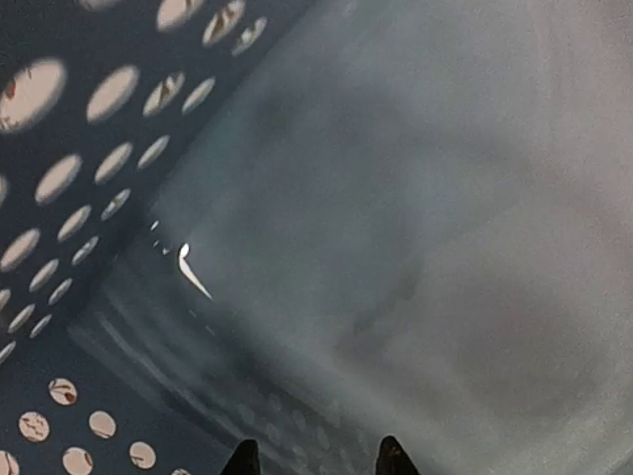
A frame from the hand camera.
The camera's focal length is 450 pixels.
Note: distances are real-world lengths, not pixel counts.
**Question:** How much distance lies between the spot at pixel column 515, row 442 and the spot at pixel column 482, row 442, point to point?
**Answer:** Approximately 0.012 meters

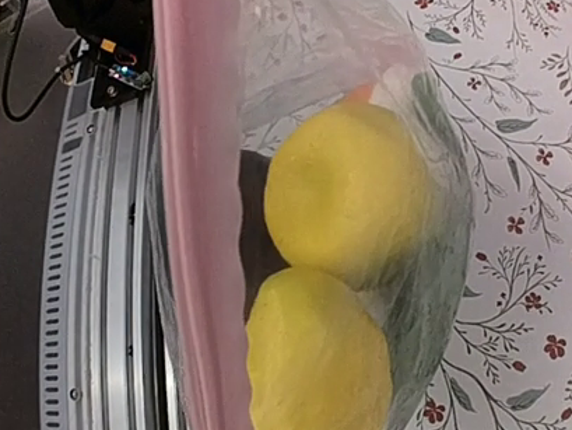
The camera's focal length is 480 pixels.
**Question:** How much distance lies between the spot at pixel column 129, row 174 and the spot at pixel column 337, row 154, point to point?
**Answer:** Approximately 0.331 meters

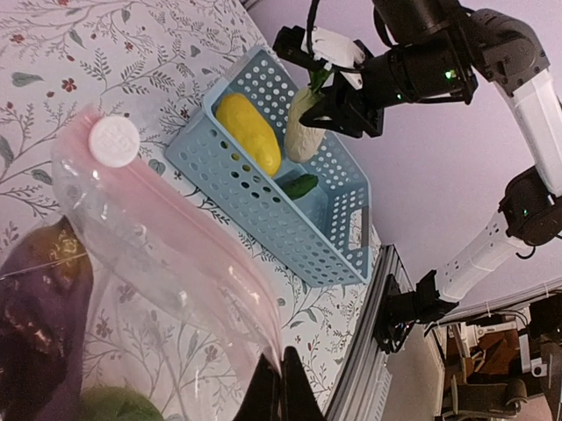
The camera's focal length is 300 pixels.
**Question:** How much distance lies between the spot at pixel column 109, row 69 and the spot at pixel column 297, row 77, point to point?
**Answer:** Approximately 0.480 meters

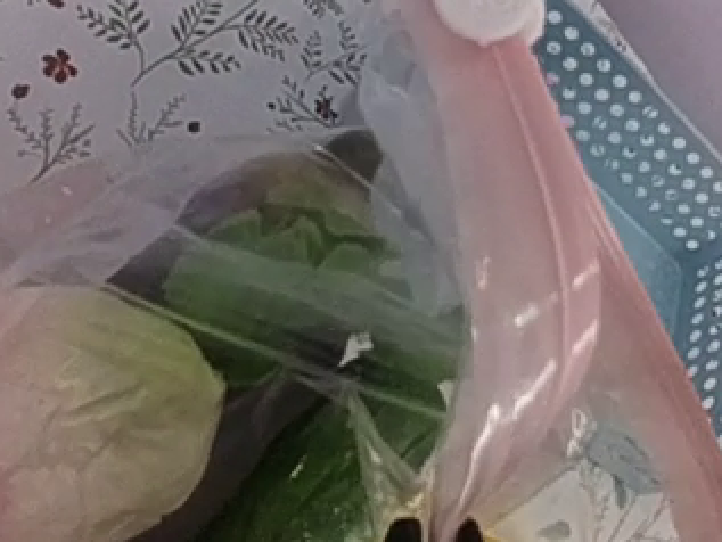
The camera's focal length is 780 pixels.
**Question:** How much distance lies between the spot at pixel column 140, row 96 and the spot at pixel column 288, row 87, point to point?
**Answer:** Approximately 0.085 meters

